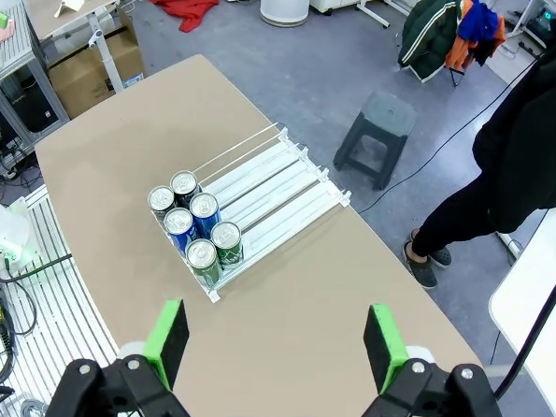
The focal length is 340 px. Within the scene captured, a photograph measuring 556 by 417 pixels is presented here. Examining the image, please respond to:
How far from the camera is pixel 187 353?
60.0cm

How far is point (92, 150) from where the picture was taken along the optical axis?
80.0 centimetres

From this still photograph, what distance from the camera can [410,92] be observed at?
2.25 metres

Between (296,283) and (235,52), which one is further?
(235,52)

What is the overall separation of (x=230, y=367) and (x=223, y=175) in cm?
43.0

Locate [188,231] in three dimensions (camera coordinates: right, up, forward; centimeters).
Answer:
(-15.7, -4.0, 57.4)

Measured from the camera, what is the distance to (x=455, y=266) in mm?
1698

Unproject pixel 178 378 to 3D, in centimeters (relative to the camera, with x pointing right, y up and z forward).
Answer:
(-19.1, -32.9, 57.7)

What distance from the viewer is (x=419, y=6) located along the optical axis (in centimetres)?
184.7

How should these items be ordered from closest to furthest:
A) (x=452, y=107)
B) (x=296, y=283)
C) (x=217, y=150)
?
(x=296, y=283) → (x=217, y=150) → (x=452, y=107)

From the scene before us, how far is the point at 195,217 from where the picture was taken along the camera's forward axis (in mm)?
583

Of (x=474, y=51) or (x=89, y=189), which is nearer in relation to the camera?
(x=89, y=189)

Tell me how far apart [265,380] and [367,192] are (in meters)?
1.43

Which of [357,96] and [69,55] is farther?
[357,96]

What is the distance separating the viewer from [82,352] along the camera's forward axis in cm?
69.2

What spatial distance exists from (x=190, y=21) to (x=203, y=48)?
38.4 centimetres

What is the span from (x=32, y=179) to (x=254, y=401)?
76.61 inches

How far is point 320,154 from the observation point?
76.30 inches

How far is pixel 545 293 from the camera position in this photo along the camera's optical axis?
27.20 inches

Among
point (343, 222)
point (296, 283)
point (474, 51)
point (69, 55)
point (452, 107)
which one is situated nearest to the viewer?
point (296, 283)

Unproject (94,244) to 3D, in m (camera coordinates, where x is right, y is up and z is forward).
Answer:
(-0.418, -0.080, 0.688)

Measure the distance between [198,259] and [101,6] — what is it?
148.1 centimetres

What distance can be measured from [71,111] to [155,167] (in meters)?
1.49
